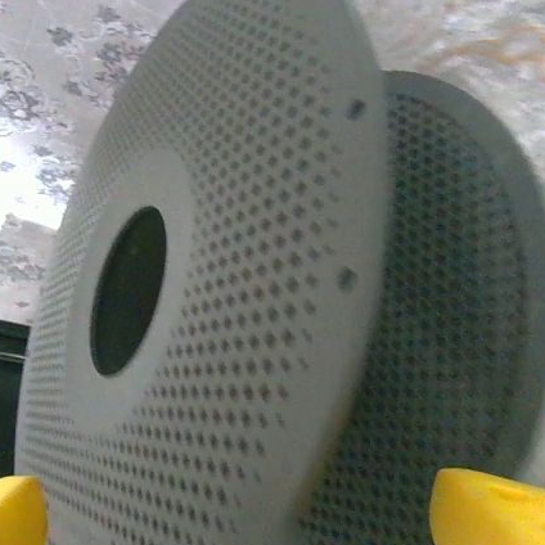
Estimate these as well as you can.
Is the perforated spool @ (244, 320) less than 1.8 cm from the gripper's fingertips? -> no
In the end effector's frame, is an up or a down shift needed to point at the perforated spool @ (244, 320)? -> up
